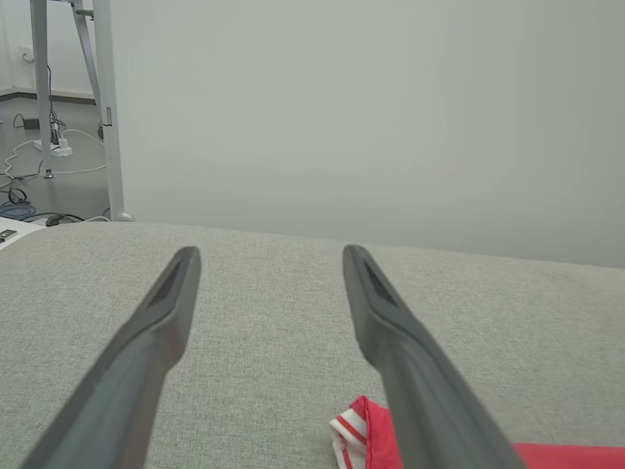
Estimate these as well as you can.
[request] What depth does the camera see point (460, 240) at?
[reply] I'd say 79.9 cm.
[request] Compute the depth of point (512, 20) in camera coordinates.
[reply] Its depth is about 60.3 cm.
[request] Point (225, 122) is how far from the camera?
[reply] Looks like 64.8 cm.
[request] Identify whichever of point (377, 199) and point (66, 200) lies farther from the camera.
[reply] I'd go with point (66, 200).
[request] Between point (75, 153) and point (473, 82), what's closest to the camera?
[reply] Point (473, 82) is closer to the camera.
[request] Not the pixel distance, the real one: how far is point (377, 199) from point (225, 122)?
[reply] roughly 33.0 cm
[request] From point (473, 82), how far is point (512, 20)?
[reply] Around 10.0 cm, point to point.
